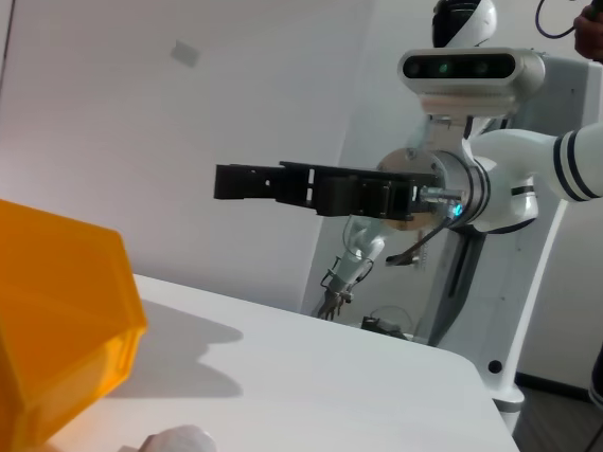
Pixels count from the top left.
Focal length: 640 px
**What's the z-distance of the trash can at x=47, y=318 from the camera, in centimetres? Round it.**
Around 44 cm.

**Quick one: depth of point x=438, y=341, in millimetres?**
Maybe 1965 mm.

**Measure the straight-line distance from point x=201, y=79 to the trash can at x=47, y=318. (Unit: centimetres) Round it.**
My estimate is 39 cm.

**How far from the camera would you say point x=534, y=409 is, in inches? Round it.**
107 in from the camera.

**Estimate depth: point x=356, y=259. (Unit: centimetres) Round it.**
I'd estimate 193 cm.

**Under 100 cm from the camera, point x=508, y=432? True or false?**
True.

